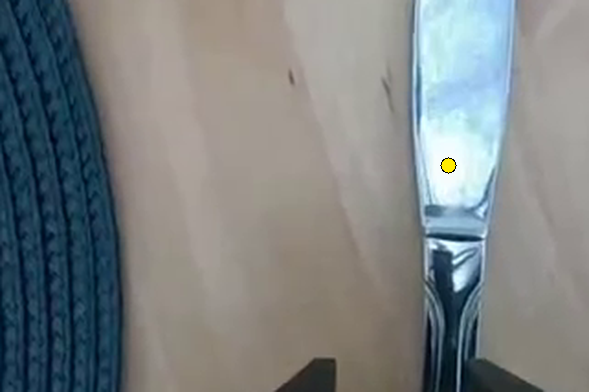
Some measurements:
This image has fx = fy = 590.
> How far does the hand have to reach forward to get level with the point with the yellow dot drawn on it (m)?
~0.019 m
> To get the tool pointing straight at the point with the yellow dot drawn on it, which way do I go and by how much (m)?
right 0.010 m, then up 0.036 m
